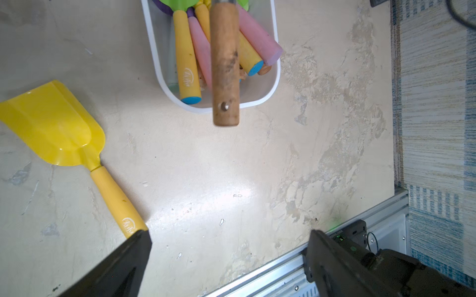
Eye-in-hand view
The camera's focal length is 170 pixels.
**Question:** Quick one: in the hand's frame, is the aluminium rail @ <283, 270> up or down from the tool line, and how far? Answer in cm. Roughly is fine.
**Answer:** You'd move 28 cm down.

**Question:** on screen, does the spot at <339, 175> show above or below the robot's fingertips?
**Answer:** The spot at <339, 175> appears above the robot's fingertips in the picture.

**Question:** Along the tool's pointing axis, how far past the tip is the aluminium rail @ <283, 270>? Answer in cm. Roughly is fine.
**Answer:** Approximately 13 cm.

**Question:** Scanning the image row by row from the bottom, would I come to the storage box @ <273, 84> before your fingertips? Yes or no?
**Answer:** No.

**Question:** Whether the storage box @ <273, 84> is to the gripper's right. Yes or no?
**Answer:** yes

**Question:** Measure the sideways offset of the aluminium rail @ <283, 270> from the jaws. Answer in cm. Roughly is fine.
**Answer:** Something like 11 cm to the right.

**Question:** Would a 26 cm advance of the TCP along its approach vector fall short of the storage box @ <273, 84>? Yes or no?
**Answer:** no

